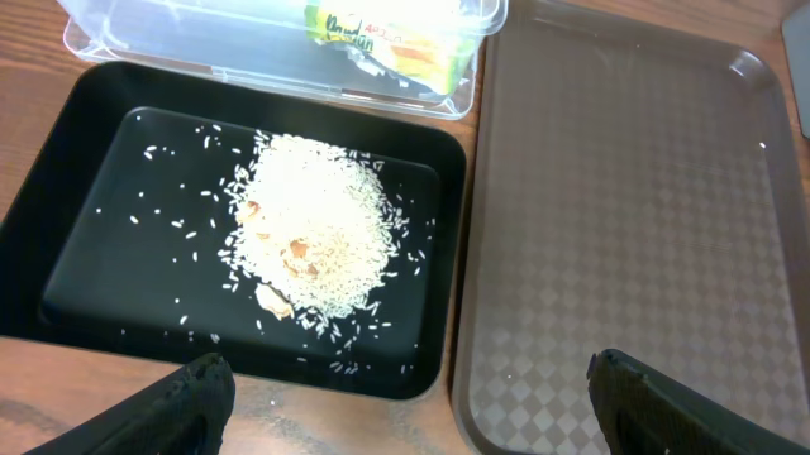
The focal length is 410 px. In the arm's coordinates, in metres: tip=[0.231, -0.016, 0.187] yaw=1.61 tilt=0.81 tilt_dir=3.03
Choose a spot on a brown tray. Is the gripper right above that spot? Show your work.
Brown tray: at (639, 252)
Going straight down, the gripper lands at: (359, 372)
Gap right in the image ≈ 0.225 m
Gap up in the image ≈ 0.096 m
Image right, in the arm's axes = (cos(yaw), sin(yaw)) = (cos(1.61), sin(1.61)) = (-0.039, 0.999)
Image up, in the arm's axes = (-sin(yaw), cos(yaw)) = (-0.999, -0.039)
Move = gap right × image right + gap up × image up = 0.225 × (-0.039, 0.999) + 0.096 × (-0.999, -0.039) = (-0.105, 0.221) m
Goal = tip + move = (0.231, -0.016) + (-0.105, 0.221) = (0.126, 0.205) m
Length of the move = √((-0.105)² + 0.221²) = 0.245 m
Lined up (within 0.02 m)? 0.245 ≥ 0.02, so no
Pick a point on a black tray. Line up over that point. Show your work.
Black tray: at (94, 282)
Going straight down, the gripper lands at: (359, 372)
Gap right in the image ≈ -0.179 m
Gap up in the image ≈ 0.054 m
Image right, in the arm's axes = (cos(yaw), sin(yaw)) = (cos(1.61), sin(1.61)) = (-0.039, 0.999)
Image up, in the arm's axes = (-sin(yaw), cos(yaw)) = (-0.999, -0.039)
Move = gap right × image right + gap up × image up = -0.179 × (-0.039, 0.999) + 0.054 × (-0.999, -0.039) = (-0.047, -0.181) m
Goal = tip + move = (0.231, -0.016) + (-0.047, -0.181) = (0.184, -0.197) m
Length of the move = √((-0.047)² + (-0.181)²) = 0.187 m
Lined up before moving (within 0.02 m)? 0.187 ≥ 0.02, so no
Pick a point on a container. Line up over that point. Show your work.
Container: at (241, 42)
Going straight down, the gripper lands at: (359, 372)
Gap right in the image ≈ -0.103 m
Gap up in the image ≈ 0.233 m
Image right, in the arm's axes = (cos(yaw), sin(yaw)) = (cos(1.61), sin(1.61)) = (-0.039, 0.999)
Image up, in the arm's axes = (-sin(yaw), cos(yaw)) = (-0.999, -0.039)
Move = gap right × image right + gap up × image up = -0.103 × (-0.039, 0.999) + 0.233 × (-0.999, -0.039) = (-0.229, -0.112) m
Goal = tip + move = (0.231, -0.016) + (-0.229, -0.112) = (0.002, -0.128) m
Length of the move = √((-0.229)² + (-0.112)²) = 0.255 m
Lined up before moving (within 0.02 m)? 0.255 ≥ 0.02, so no
